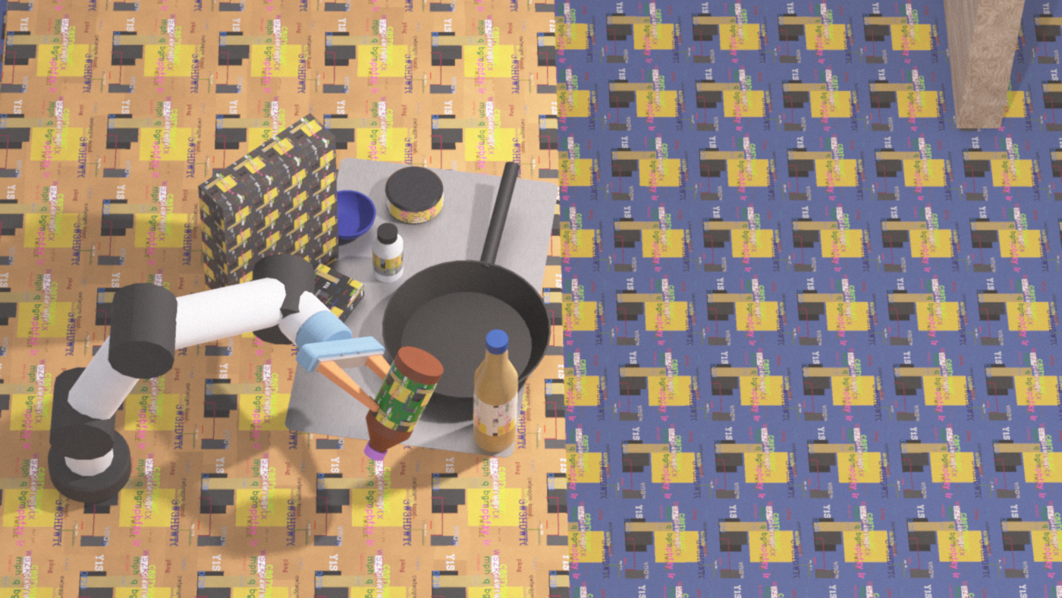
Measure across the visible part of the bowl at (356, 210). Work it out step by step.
True size: about 6.8 cm
Edges: (356, 191), (357, 236)
Size in the image = sqrt((357 - 356)^2 + (236 - 191)^2) = 45 px
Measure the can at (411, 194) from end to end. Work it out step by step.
True size: about 8.3 cm
Edges: (385, 194), (442, 194)
Size in the image = 442 - 385 = 57 px
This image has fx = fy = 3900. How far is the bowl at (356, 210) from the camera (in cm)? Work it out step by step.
Depth = focal length * true size / size in the image = 3900 * 6.8 / 45 = 589.3 cm
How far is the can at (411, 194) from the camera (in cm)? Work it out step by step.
Depth = focal length * true size / size in the image = 3900 * 8.3 / 57 = 567.9 cm
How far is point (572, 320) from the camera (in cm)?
674.2
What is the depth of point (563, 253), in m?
6.83
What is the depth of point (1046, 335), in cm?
674.6
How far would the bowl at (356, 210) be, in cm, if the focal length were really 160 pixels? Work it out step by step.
Depth = focal length * true size / size in the image = 160 * 6.8 / 45 = 24.2 cm
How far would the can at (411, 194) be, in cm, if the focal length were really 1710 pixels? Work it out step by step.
Depth = focal length * true size / size in the image = 1710 * 8.3 / 57 = 249.0 cm
